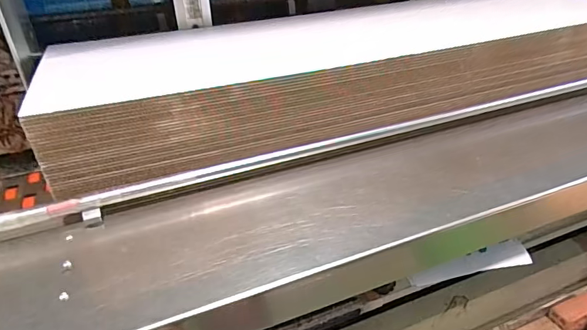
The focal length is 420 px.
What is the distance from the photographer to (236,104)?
0.866 meters

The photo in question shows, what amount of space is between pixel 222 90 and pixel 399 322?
0.864 meters

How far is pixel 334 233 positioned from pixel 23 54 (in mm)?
852

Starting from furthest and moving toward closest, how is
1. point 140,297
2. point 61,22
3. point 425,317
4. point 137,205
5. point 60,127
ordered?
point 61,22 → point 425,317 → point 137,205 → point 60,127 → point 140,297

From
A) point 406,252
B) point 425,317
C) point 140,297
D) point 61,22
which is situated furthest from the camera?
point 61,22

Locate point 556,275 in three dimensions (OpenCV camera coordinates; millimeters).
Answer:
(963, 405, 1506)

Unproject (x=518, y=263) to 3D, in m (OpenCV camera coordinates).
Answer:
(0.515, 0.227, 0.949)

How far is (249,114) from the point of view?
0.881 meters

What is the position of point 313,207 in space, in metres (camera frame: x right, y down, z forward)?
(0.041, 0.085, 0.838)

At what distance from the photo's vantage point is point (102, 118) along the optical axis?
79.1 cm

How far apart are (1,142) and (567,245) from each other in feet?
5.953

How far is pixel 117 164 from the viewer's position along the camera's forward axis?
32.84 inches

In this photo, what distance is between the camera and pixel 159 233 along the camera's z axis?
823mm

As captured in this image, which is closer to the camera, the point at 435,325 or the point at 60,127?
the point at 60,127

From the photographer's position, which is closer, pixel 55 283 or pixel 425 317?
pixel 55 283

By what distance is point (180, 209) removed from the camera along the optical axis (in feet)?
2.887

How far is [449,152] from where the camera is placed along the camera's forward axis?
989 millimetres

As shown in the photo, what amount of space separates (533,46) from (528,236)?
1.705ft

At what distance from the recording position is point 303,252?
0.724 metres

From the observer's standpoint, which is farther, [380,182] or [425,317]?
[425,317]

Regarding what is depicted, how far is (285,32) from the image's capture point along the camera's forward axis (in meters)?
1.250

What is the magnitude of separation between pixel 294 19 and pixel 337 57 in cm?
29.4

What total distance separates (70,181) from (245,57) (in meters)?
0.546
